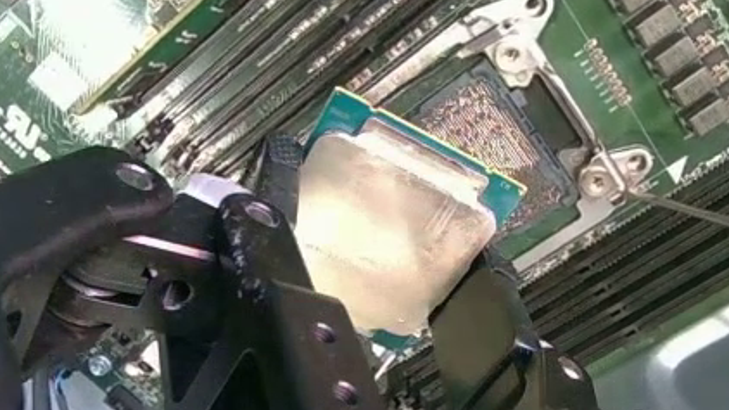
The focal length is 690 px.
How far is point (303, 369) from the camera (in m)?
0.08
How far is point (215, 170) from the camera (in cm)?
20.2
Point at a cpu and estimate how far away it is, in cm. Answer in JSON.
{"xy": [394, 211], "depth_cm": 13.9}
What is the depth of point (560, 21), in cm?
18.1
